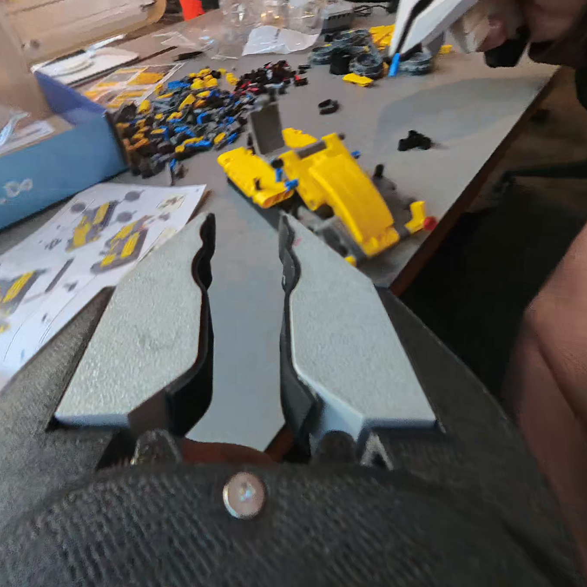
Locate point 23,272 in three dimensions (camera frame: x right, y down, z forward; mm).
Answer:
(-187, -16, 217)

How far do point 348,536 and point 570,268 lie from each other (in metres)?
0.221

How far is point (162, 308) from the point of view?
8.4cm

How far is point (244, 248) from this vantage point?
0.775 ft

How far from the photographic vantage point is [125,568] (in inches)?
1.79

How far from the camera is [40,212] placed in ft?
0.911

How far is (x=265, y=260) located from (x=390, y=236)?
78 mm

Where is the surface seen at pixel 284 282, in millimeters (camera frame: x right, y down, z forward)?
(-4, -5, 115)

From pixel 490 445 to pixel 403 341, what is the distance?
2.4cm

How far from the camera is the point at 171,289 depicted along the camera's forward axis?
3.53 inches

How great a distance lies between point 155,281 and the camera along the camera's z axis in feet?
0.300

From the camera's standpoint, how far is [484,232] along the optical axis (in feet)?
1.190

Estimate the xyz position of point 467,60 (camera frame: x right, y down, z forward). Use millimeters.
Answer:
(205, -284, 417)

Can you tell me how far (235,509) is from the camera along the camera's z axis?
54 mm

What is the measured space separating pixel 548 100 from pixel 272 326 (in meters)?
2.112

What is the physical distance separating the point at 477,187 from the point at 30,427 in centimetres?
31.6

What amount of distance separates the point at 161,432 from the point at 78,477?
0.014m

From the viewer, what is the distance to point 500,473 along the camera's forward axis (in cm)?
6.5
